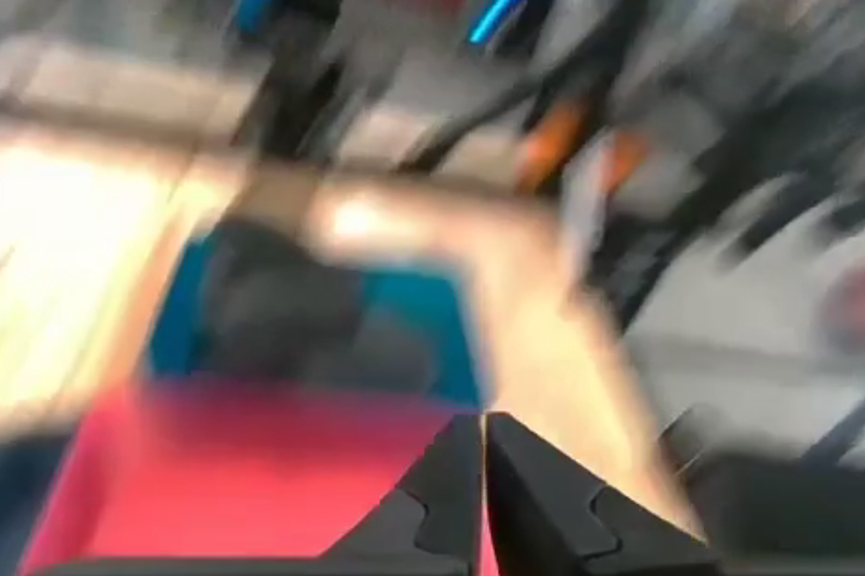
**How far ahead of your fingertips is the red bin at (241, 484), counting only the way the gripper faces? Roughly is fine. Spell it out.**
Twenty-eight centimetres.

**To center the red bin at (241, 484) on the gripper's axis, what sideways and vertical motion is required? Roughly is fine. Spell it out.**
Left fifteen centimetres, down nineteen centimetres.

